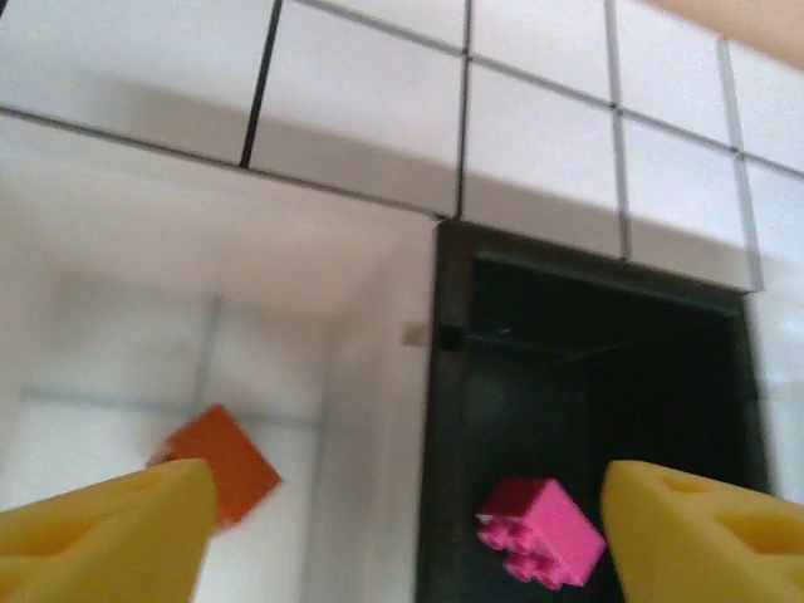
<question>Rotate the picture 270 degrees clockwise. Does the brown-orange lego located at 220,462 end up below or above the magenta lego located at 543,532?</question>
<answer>below</answer>
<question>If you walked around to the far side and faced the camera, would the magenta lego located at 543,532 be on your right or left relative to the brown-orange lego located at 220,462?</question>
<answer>left</answer>
